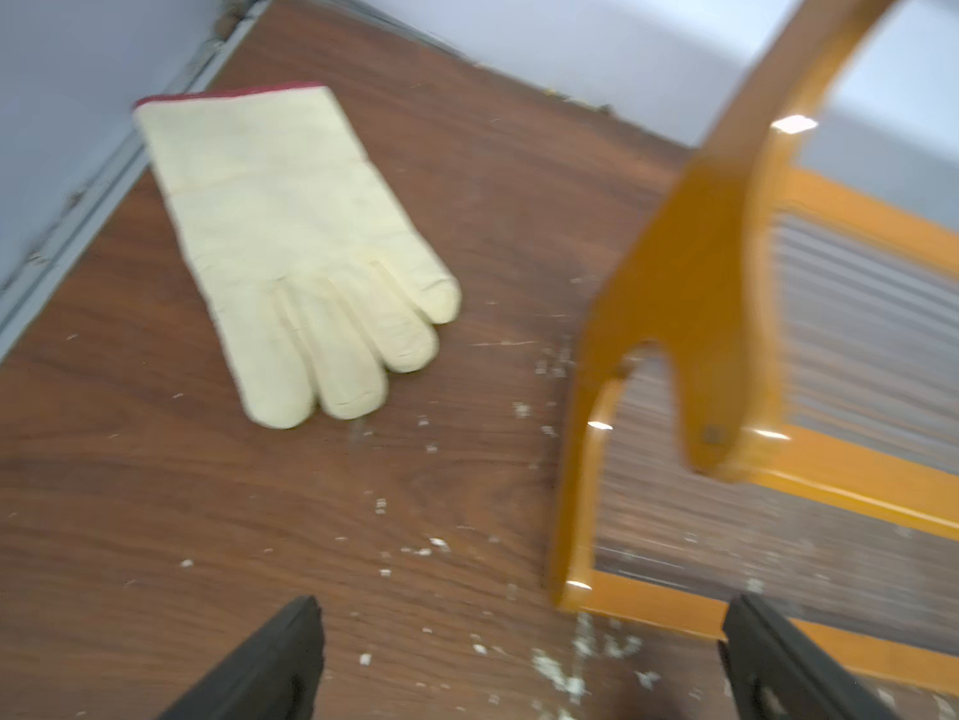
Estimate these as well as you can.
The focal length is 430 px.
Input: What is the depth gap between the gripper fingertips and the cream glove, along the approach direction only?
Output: 214 mm
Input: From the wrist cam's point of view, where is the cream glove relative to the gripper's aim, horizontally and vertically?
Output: 140 mm left and 24 mm up
